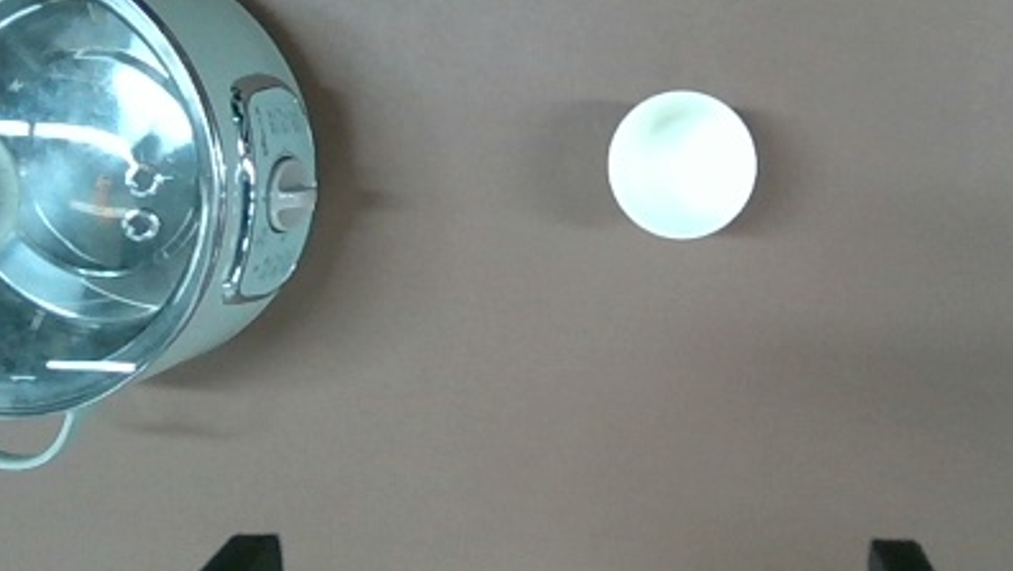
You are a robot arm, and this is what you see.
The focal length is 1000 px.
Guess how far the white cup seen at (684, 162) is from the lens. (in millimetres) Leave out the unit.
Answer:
538
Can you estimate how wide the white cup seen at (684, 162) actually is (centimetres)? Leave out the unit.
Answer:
7.7
